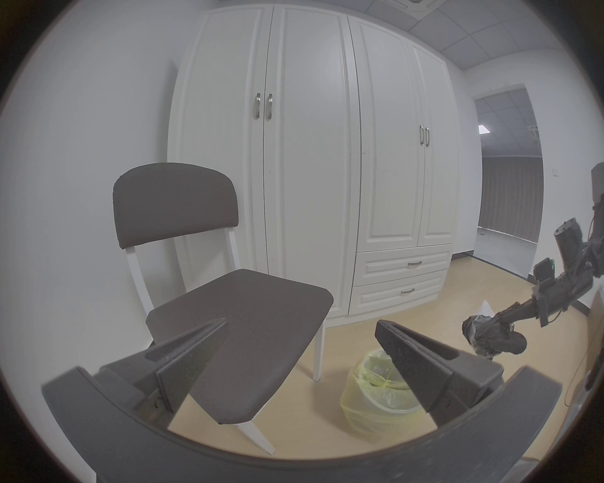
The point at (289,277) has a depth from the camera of 70.9 cm.
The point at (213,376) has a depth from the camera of 18.3 cm.
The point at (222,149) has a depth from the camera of 52.5 cm.
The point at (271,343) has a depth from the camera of 26.2 cm.
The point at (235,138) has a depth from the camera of 52.2 cm.
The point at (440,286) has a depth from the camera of 93.9 cm.
